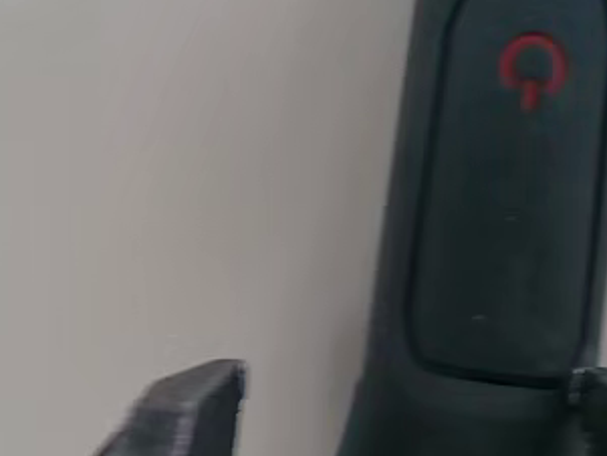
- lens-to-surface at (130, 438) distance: 7.5cm.
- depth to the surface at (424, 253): 9.5cm.
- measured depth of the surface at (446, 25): 9.7cm.
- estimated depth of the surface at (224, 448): 9.2cm.
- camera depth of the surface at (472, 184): 9.4cm.
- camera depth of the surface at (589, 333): 9.4cm.
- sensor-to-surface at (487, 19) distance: 9.6cm.
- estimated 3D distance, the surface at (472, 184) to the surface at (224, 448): 4.3cm.
